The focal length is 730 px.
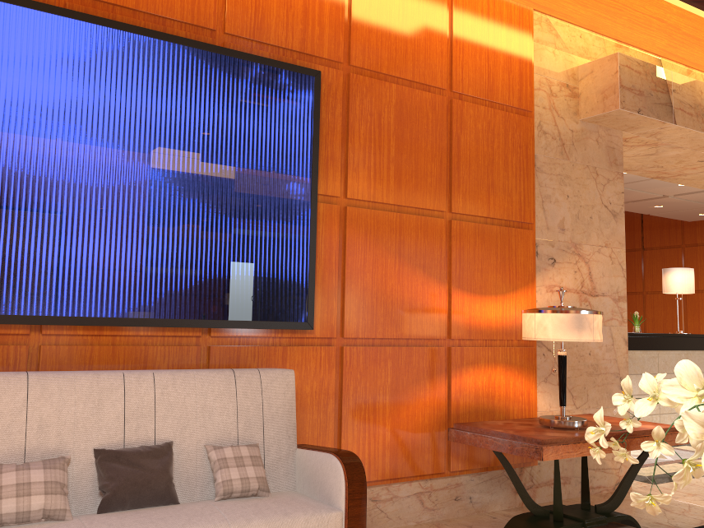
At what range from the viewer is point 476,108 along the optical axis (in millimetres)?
4816

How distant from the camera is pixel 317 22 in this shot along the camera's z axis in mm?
4151

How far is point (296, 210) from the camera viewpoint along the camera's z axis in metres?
3.95

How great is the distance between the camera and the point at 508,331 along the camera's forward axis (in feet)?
15.9

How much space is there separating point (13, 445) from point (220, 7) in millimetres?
2369

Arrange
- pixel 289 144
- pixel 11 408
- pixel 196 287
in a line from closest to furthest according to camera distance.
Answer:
pixel 11 408 < pixel 196 287 < pixel 289 144

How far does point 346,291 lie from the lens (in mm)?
4157

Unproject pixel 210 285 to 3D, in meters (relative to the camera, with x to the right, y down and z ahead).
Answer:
(-0.70, 0.11, 3.65)

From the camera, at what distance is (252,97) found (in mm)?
3833

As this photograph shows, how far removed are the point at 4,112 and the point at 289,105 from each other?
143cm

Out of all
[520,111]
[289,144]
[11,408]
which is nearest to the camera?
[11,408]

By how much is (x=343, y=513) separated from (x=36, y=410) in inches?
53.1

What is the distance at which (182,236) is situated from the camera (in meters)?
3.58

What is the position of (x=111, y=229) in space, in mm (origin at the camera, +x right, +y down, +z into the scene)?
(-1121, -163, 3388)

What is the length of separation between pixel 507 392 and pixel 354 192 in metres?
1.72

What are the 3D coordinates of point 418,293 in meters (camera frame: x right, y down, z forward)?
(0.40, 0.18, 4.45)

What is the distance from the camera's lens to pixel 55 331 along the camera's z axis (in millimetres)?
3281

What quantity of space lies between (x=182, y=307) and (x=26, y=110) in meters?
1.14

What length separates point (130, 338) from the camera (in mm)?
3487

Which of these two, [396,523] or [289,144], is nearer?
[289,144]

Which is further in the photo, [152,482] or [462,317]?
[462,317]

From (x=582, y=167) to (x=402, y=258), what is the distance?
191 cm

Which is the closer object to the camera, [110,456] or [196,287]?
[110,456]
